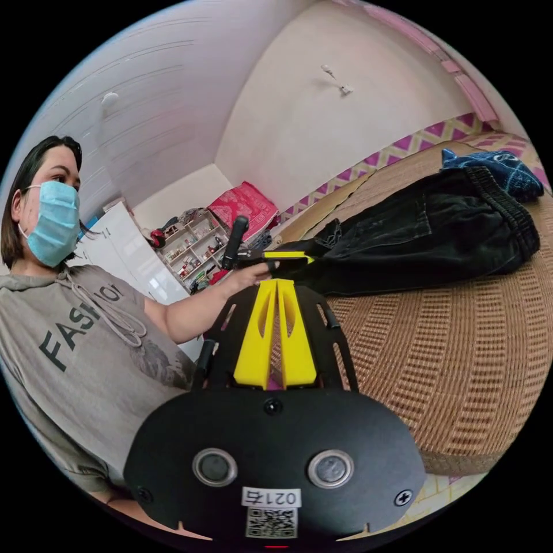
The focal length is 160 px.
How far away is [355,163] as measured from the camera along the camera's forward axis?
1.619 m

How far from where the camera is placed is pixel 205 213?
3.035m

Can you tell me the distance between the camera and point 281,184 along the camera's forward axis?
2.688m

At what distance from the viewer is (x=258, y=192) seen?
3.187 meters

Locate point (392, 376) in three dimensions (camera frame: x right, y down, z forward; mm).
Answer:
(120, 101, 130)

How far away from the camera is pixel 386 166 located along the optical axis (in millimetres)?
1343

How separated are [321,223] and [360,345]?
2.749 ft

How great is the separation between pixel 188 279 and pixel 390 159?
3.689 meters

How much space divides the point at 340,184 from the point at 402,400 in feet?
8.154

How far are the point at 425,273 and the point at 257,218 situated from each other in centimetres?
325.0

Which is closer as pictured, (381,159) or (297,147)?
(381,159)

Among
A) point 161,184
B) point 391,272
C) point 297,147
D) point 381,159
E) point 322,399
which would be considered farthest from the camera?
point 161,184

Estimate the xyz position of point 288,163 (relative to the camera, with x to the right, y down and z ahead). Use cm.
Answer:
(15.8, -190.6, 225.4)

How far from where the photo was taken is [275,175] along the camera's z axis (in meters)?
2.633

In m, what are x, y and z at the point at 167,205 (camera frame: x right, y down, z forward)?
(-2.394, -1.610, 2.823)

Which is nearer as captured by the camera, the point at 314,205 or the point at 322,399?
the point at 322,399

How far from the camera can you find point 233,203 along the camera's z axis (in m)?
3.035

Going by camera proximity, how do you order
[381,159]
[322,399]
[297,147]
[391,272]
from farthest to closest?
1. [297,147]
2. [381,159]
3. [391,272]
4. [322,399]

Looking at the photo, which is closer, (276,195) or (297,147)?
(297,147)

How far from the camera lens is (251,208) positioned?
3102 millimetres

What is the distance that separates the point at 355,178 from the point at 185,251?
313.3 centimetres

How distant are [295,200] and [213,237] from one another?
179.8cm

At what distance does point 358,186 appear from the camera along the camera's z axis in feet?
4.060
